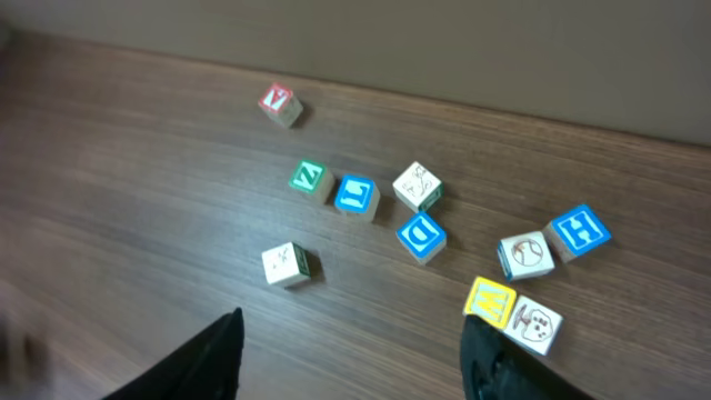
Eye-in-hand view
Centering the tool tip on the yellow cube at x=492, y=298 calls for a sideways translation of 4.0in to the right.
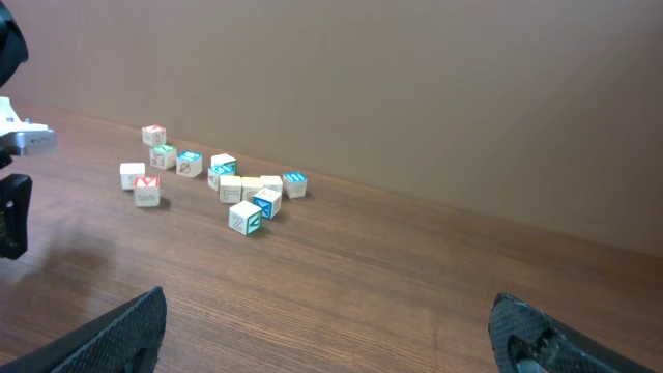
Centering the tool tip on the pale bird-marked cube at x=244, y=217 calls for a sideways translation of 4.2in to the left.
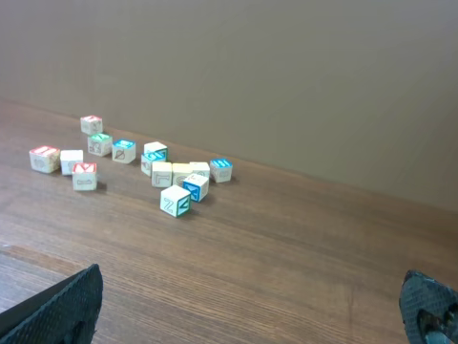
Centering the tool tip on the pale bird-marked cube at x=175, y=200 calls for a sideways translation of 4.2in to the left.
